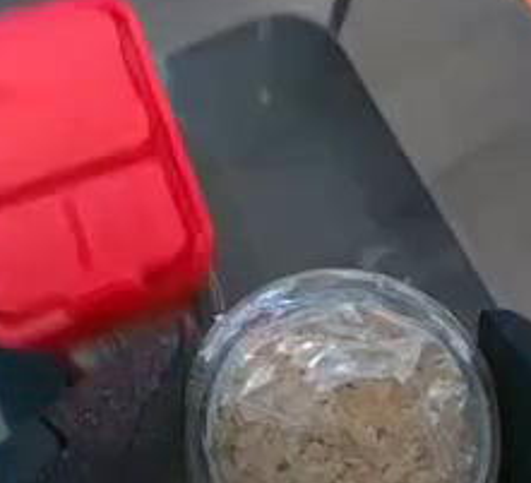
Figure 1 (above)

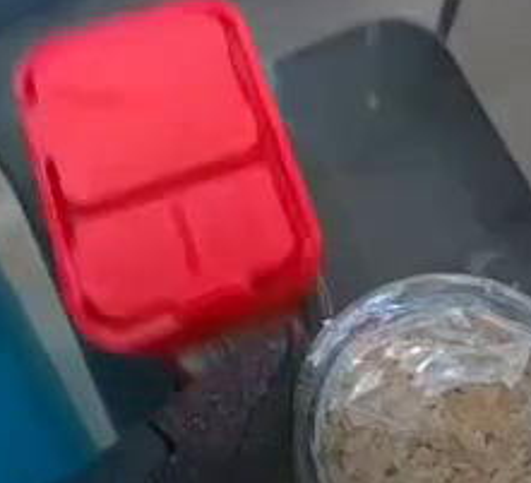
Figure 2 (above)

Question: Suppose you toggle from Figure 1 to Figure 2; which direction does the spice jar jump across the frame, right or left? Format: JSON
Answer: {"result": "right"}

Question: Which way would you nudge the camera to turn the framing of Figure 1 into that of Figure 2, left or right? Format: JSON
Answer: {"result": "left"}

